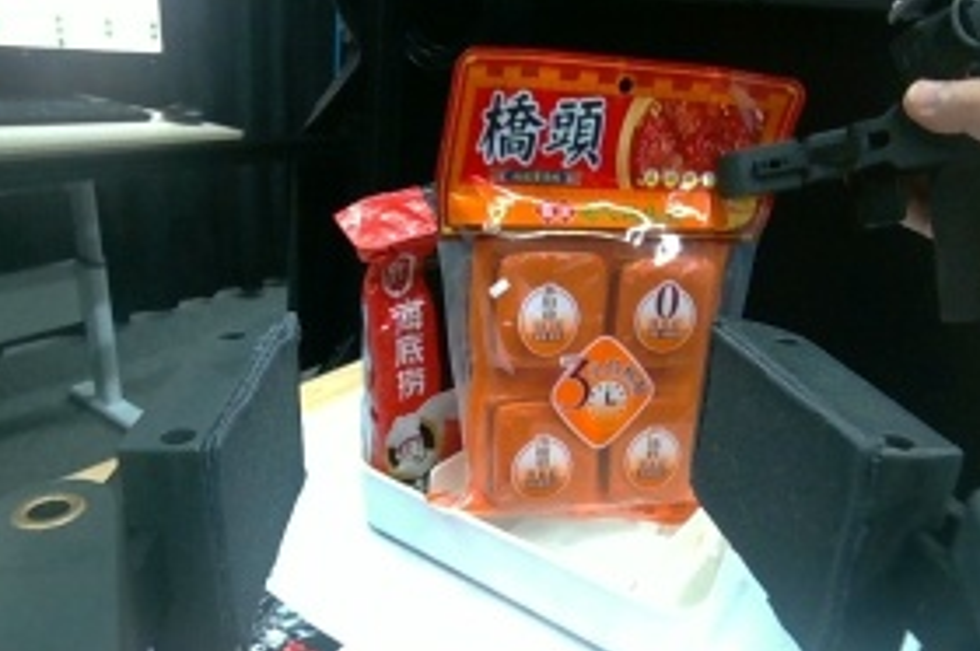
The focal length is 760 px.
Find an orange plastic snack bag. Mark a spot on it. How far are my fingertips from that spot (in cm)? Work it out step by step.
Where the fingertips would meet: at (484, 370), depth: about 10.8 cm
Orange plastic snack bag: at (593, 232), depth: about 39.3 cm
Ahead = object depth - fingertip depth = 39.3 - 10.8 = 28.5 cm
Right of the fingertips: about 6.9 cm
Down from the fingertips: about -8.4 cm
Total distance = sqrt(ahead^2 + right^2 + down^2) = sqrt(28.5^2 + 6.9^2 + (-8.4)^2) = 30.5 cm
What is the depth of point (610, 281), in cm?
40.1
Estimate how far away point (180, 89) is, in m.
2.288
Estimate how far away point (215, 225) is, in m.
2.574
